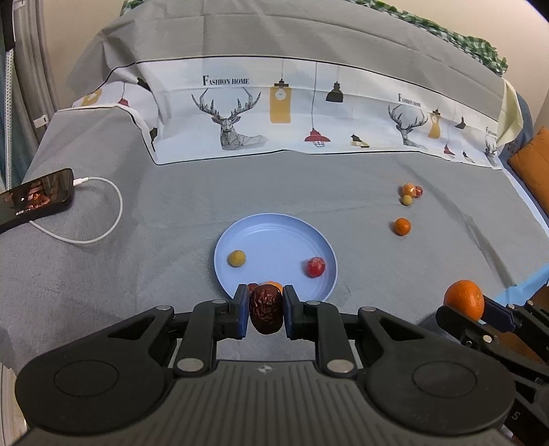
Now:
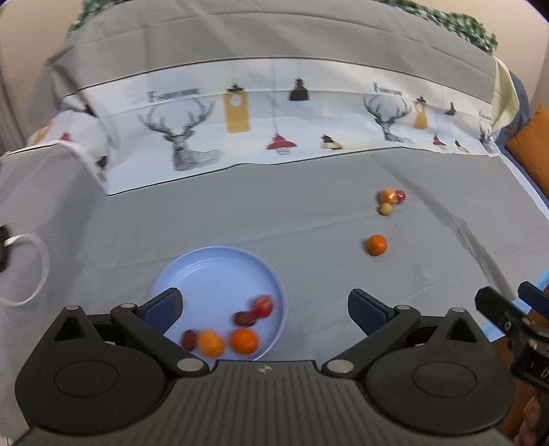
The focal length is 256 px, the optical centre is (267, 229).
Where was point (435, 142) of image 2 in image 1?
[445, 151]
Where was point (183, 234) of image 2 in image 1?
[237, 203]
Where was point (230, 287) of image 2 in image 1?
[285, 248]
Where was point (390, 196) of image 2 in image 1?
[411, 190]
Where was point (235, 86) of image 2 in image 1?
[282, 81]
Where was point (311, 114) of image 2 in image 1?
[343, 115]
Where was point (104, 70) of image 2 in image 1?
[162, 49]
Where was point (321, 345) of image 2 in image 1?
[363, 302]
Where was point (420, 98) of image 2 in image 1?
[436, 110]
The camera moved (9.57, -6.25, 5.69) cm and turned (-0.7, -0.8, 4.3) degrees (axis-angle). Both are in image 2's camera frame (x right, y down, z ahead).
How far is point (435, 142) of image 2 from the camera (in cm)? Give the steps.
Same point in image 1: (445, 151)
Lens distortion: too large to triangulate
Estimated depth ~ 73.6 cm
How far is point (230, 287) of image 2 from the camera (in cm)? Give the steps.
Same point in image 1: (285, 248)
Lens distortion: small
With the camera's turn undone = (285, 248) rotated by (0.7, 0.8, -4.3) degrees = (290, 243)
Disparity in x = 290 - 230 = 60 px
Pixels from centre = 290 - 267 = 23 px
Depth = (focal length * move right - pixels from centre * move ahead) / disparity = (256 * 9.57 - 23 * 5.69) / 60 = (2449.92 - 130.87) / 60 = 2319.05 / 60 = 38.7 cm
